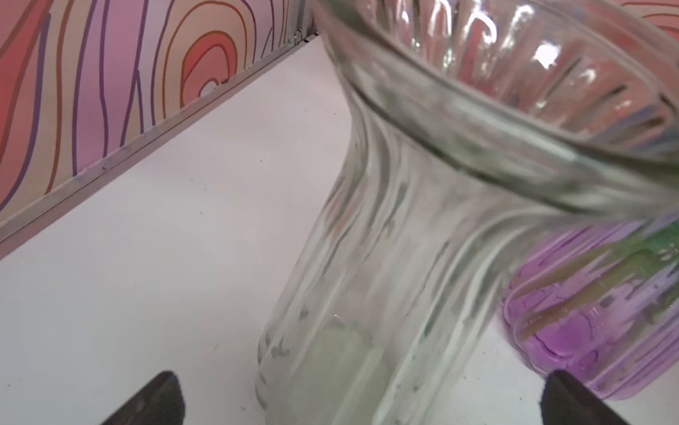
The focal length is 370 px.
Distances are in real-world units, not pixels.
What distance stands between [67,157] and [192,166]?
10.8 centimetres

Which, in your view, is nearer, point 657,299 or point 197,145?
point 657,299

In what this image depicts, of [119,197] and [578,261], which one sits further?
[119,197]

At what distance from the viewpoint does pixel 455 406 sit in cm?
24.2

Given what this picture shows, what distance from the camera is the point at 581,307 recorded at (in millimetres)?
220

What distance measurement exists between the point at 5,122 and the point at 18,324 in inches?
5.45

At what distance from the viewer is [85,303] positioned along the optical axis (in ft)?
0.787

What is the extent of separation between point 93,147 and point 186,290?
0.610ft

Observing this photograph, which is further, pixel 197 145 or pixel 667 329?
pixel 197 145

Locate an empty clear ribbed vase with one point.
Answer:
(430, 201)

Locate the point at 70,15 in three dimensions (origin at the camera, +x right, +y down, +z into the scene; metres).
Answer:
(-0.197, -0.136, 0.276)

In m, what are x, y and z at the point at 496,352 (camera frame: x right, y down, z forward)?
(0.114, 0.093, 0.270)

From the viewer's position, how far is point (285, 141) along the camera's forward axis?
0.364 metres

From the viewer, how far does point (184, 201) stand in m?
0.298

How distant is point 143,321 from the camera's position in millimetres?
239

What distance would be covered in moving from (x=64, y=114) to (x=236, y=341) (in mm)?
227

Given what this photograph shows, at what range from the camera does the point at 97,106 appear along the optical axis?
0.332 metres

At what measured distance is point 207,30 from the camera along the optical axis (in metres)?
0.409
